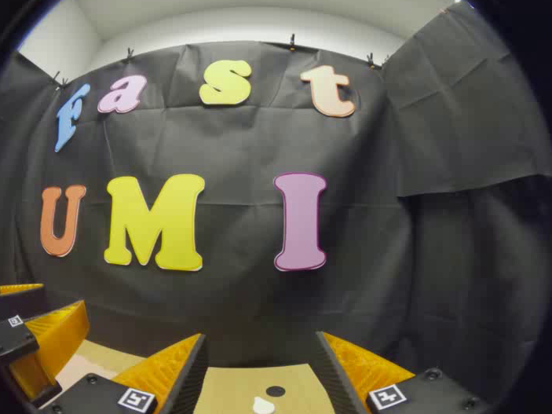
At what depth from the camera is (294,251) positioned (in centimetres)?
70.8

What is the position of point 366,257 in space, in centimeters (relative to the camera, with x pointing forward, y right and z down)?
(76.3, 28.6, 16.9)

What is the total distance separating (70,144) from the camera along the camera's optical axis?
2.216 ft

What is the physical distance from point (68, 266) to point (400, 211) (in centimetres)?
112.2

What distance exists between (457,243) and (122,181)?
3.397 feet

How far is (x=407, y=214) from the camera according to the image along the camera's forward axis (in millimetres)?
819

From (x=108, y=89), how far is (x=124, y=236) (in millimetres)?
649

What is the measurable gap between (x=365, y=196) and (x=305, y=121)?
12.98 inches

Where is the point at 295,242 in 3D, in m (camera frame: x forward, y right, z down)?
(0.713, 0.056, 0.109)

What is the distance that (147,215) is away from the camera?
683mm

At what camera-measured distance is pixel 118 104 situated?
71.7cm

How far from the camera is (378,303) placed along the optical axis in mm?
740

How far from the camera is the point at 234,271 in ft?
2.260

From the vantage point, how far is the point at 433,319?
650mm
